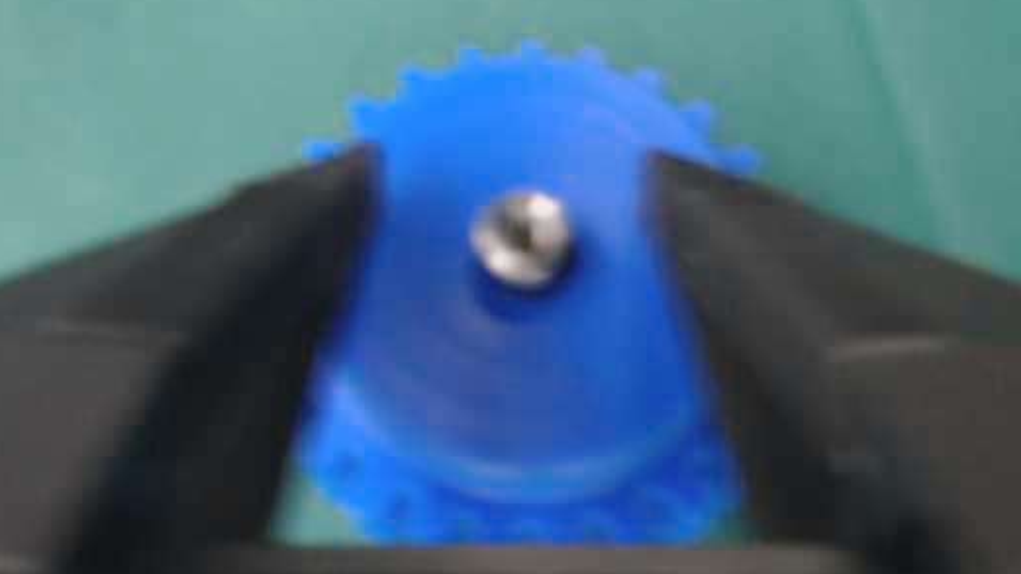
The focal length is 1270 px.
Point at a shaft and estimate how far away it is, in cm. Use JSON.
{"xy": [522, 236], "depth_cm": 16.4}
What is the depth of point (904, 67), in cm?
22.9
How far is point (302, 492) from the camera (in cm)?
19.7
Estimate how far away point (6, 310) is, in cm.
9.7
